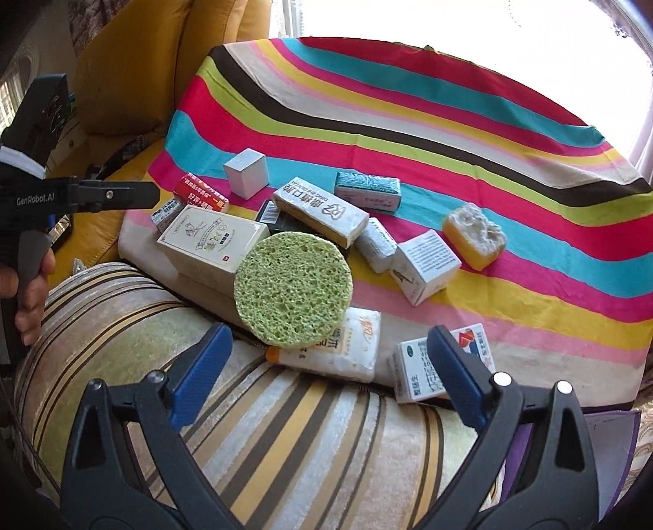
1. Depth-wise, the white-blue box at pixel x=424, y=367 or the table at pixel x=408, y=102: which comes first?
The nearer one is the white-blue box.
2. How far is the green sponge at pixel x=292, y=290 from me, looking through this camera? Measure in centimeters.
15.6 centimeters from the camera.
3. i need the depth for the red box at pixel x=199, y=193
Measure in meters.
It's roughly 0.221 meters from the lens.
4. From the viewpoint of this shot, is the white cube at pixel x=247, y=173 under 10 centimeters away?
no
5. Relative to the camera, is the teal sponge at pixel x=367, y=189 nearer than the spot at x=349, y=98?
yes
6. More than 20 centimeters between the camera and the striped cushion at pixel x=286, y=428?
no
